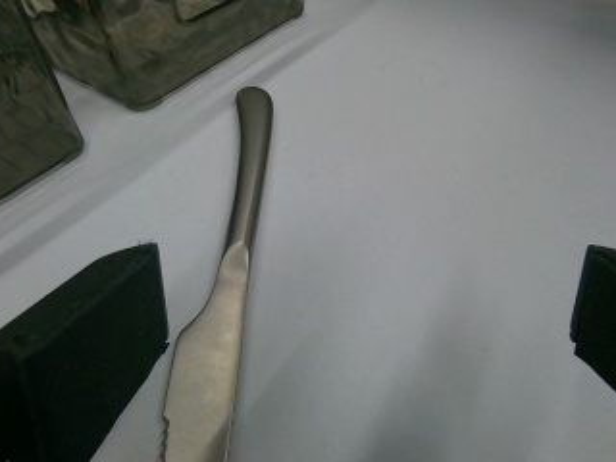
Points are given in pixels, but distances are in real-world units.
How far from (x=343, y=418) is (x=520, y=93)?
8.44 inches

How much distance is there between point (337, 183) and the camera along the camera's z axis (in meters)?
0.189

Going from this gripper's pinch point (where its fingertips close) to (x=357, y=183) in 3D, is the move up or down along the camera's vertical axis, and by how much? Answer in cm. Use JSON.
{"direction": "up", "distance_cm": 2.9}

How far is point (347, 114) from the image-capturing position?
0.221m

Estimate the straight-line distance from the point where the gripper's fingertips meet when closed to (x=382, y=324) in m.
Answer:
0.043

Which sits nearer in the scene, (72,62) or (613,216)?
(613,216)

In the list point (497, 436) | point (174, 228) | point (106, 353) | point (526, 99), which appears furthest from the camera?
point (526, 99)

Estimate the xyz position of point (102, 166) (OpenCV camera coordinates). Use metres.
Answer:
(-0.091, -0.029, 0.190)

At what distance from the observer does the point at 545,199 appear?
0.187 metres

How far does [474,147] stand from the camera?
0.683ft

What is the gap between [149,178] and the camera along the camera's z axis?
7.35 inches

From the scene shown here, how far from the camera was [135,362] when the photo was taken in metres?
0.078

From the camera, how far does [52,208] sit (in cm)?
17.4

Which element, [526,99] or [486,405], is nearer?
[486,405]

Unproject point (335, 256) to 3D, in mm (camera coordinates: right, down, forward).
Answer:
(11, 10, 163)

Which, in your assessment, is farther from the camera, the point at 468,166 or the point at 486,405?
the point at 468,166

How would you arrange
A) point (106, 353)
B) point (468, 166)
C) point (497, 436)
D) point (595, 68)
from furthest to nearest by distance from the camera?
point (595, 68) → point (468, 166) → point (497, 436) → point (106, 353)

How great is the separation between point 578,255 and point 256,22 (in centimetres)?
21.4

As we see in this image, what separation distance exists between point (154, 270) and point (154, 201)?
102 mm

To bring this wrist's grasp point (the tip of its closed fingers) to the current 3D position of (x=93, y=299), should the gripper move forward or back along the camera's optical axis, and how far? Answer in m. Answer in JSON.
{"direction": "back", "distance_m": 0.045}

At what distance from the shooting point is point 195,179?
0.187 m

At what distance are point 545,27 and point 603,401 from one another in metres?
0.276

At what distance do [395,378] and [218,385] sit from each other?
0.056 metres

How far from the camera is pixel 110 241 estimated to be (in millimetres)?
165

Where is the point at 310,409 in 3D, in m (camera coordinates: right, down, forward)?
(0.001, 0.054, 0.128)

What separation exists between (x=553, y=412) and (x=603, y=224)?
0.096 metres

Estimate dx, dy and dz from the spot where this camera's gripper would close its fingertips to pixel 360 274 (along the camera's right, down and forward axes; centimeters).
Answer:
(0.4, 0.9, 4.6)
